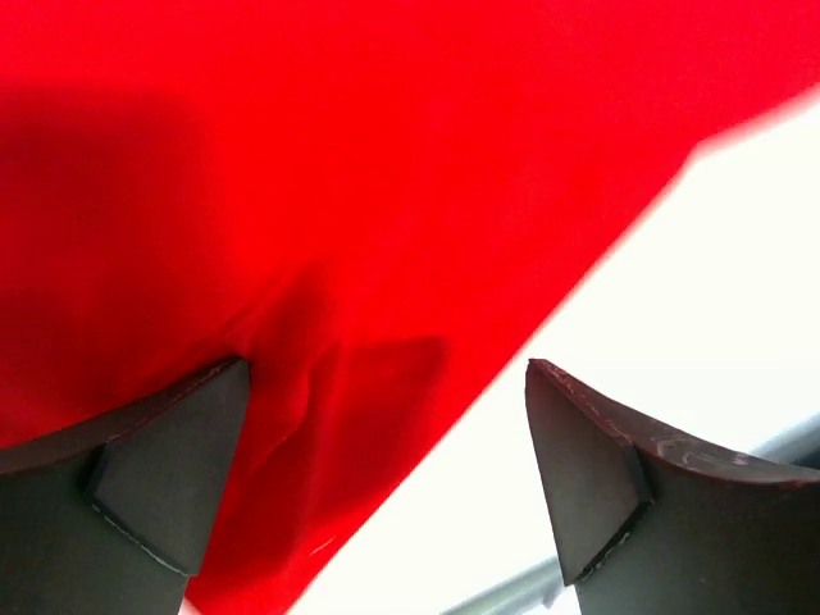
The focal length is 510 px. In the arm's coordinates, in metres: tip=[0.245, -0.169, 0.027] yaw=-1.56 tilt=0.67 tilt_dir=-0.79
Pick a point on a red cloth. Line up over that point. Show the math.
Red cloth: pixel (346, 192)
Spot straight below the gripper: (366, 353)
Offset right in the picture ≈ -0.002 m
Offset up in the picture ≈ 0.050 m
Picture right, in the arm's axes = (cos(yaw), sin(yaw)) = (cos(-1.56), sin(-1.56)) = (0.011, -1.000)
Picture up, in the arm's axes = (-sin(yaw), cos(yaw)) = (1.000, 0.011)
Move = offset right * picture right + offset up * picture up = -0.002 * (0.011, -1.000) + 0.050 * (1.000, 0.011) = (0.050, 0.003) m
New position = tip + move = (0.245, -0.169) + (0.050, 0.003) = (0.295, -0.166) m
Distance to move = sqrt(0.050^2 + 0.003^2) = 0.050 m
Already lined up (within 0.02 m)? 0.050 >= 0.02, so no
